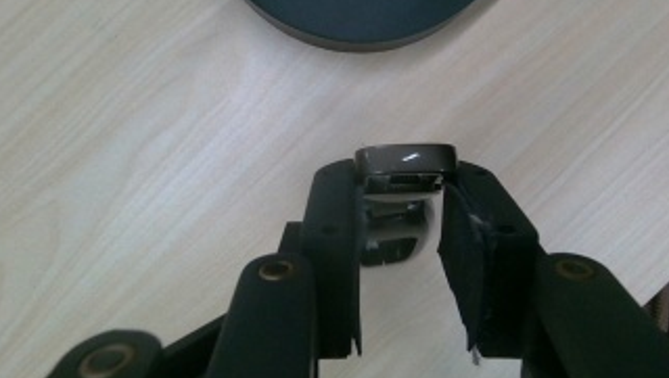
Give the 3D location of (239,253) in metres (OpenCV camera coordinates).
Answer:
(-0.048, 0.033, 0.238)

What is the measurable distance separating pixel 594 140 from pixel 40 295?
0.297 m

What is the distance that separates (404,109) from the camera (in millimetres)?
227

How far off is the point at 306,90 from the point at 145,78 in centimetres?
8.0

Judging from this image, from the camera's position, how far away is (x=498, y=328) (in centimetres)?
8.1

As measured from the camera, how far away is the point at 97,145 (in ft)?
0.759

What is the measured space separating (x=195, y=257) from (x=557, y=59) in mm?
211

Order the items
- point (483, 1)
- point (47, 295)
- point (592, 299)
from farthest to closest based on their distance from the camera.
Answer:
1. point (47, 295)
2. point (483, 1)
3. point (592, 299)

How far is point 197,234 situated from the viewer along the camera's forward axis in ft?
0.777

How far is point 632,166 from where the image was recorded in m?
0.229

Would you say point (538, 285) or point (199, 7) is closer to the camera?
point (538, 285)

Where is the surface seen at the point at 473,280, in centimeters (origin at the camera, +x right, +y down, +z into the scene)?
(2.6, 1.7, 8.4)

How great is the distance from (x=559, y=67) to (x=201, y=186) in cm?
19.2

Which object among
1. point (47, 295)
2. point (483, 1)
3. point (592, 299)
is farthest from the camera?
point (47, 295)

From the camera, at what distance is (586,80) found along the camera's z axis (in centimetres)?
22.4

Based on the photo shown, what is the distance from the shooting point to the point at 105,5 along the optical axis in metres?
0.223

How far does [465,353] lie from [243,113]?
0.563 feet

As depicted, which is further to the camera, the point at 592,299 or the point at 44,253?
the point at 44,253

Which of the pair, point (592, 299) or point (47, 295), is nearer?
point (592, 299)

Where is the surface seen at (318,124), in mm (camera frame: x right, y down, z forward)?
(-8, -33, 229)

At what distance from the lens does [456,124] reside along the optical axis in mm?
228

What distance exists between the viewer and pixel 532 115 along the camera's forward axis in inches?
8.93
